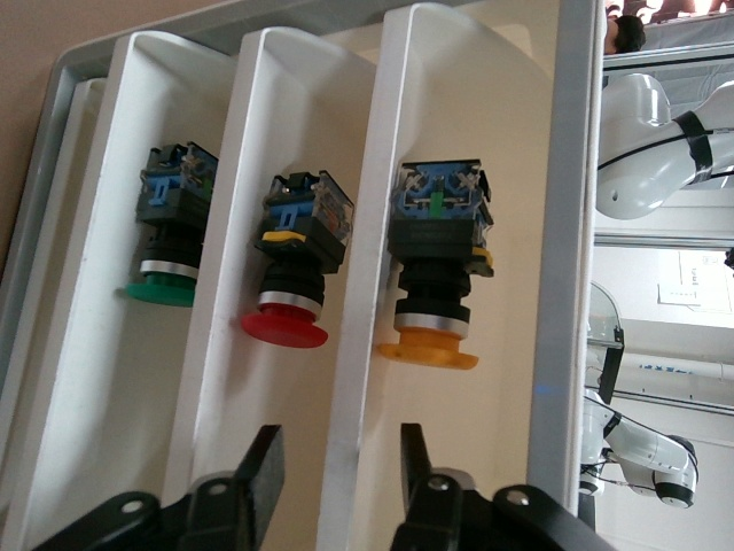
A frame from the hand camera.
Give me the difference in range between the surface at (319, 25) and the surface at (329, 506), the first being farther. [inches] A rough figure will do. 2
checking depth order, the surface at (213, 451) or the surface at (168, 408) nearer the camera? surface at (213, 451)
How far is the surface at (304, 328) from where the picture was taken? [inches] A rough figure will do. 8
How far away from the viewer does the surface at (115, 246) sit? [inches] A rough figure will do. 8
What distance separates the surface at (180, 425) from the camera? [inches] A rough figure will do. 7
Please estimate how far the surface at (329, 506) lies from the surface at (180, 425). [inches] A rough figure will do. 3
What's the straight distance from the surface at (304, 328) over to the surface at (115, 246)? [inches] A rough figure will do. 4
